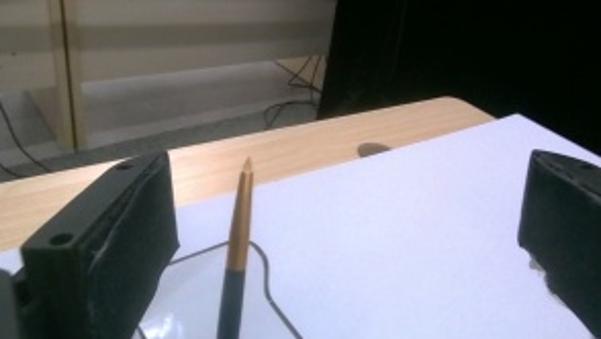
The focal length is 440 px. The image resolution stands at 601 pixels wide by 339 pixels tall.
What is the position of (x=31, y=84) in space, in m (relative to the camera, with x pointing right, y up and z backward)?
(-0.769, 0.243, -1.251)

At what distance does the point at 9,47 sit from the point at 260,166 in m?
1.093

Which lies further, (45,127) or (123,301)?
(45,127)

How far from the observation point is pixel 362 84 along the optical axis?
1526mm

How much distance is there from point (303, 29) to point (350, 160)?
4.740ft

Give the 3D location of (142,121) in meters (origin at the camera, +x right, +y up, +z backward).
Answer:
(-0.587, 0.179, -1.634)

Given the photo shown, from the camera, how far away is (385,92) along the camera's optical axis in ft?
5.247

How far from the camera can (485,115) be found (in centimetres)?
62.6

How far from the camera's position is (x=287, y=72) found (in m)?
2.073

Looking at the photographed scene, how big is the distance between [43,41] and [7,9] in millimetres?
121

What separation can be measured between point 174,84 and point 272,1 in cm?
55.9

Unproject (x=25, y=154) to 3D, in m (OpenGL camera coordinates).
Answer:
(-0.859, 0.049, -1.377)

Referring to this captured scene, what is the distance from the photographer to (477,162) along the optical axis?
46.7 centimetres

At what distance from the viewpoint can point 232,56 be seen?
1646mm

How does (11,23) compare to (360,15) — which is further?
(360,15)

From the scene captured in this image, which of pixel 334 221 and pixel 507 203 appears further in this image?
pixel 507 203

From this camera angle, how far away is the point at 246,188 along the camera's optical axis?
0.171 m

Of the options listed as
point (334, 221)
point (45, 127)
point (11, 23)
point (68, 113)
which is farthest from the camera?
point (45, 127)

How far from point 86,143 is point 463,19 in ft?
4.182

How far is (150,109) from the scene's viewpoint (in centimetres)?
169.8

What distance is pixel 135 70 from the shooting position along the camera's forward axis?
1.437 m

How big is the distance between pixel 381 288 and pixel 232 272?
163mm

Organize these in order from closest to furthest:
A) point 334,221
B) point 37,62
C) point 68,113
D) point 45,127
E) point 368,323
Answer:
point 368,323 → point 334,221 → point 37,62 → point 68,113 → point 45,127
